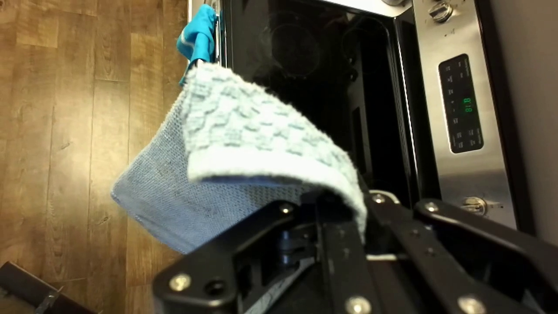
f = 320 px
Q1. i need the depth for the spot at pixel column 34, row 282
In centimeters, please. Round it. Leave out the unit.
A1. 120

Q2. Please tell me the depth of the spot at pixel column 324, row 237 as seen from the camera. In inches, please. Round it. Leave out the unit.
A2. 4

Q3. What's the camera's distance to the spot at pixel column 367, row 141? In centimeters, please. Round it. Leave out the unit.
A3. 115

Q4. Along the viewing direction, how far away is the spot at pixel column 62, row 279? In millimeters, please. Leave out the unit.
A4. 1296

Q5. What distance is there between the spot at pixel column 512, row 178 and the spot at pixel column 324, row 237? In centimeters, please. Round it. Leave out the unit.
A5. 80

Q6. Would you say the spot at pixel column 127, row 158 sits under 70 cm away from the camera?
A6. No

